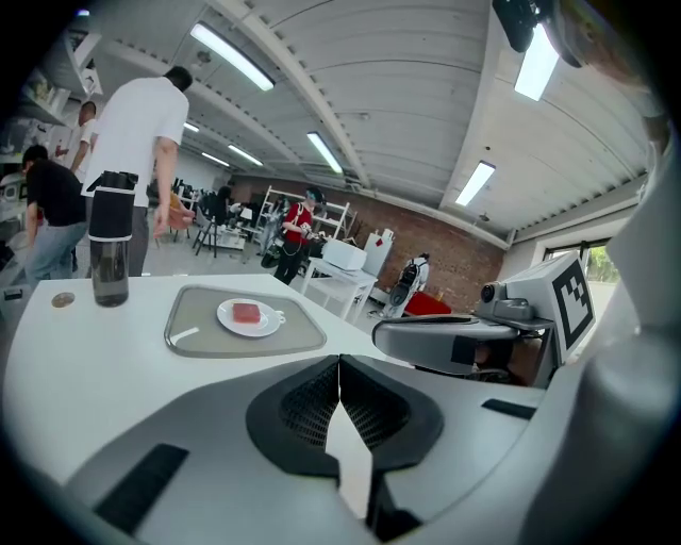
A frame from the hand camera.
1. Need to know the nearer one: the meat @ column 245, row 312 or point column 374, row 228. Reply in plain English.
The closer one is the meat @ column 245, row 312.
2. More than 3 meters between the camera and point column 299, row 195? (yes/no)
Yes
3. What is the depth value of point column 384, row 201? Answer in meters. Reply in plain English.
3.90 meters from the camera.
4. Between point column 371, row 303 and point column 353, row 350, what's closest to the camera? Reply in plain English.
The nearer one is point column 353, row 350.
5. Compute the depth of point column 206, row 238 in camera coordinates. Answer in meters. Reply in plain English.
The camera is 2.72 meters from point column 206, row 238.
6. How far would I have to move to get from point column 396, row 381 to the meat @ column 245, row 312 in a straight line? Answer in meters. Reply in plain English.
About 0.37 meters.
